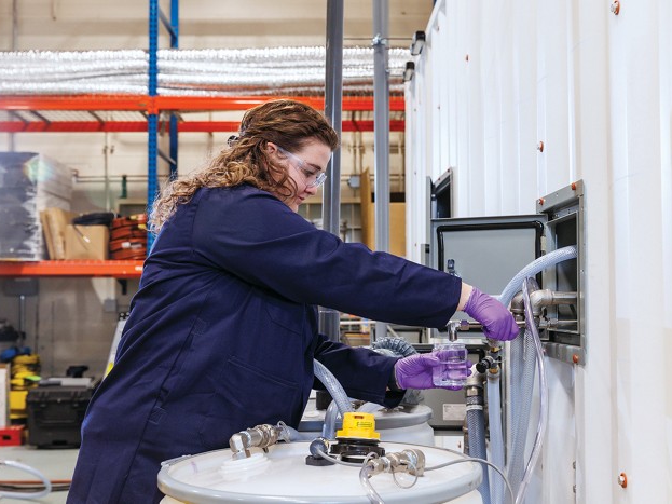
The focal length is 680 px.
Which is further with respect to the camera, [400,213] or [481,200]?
[400,213]

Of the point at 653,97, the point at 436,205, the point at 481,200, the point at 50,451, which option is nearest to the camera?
the point at 653,97

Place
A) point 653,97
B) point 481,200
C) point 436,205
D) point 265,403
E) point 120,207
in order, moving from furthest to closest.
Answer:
point 120,207 > point 436,205 > point 481,200 > point 265,403 > point 653,97

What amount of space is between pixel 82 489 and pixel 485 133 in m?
1.69

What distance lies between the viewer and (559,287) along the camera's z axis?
5.40 feet

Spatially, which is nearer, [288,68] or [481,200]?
[481,200]

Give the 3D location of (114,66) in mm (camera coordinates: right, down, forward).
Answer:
(-1815, -1523, 5643)

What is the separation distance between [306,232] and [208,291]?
0.84 feet

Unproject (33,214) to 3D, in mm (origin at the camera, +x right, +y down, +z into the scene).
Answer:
(-2479, -310, 5655)

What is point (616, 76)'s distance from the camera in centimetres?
126

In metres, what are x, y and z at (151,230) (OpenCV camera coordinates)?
(-0.48, -0.06, 1.80)

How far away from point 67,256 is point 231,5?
10.7ft

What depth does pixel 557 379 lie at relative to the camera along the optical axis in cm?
164

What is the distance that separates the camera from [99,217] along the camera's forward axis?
5.98m

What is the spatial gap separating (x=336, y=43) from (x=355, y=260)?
49.8 inches

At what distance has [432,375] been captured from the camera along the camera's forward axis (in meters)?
1.68

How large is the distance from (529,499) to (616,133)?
112 cm

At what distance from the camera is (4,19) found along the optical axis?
24.1 feet

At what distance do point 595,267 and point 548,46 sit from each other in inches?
23.9

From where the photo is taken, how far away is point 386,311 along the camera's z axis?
4.59 ft

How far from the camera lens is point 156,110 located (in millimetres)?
5739

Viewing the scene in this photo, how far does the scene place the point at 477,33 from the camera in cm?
252
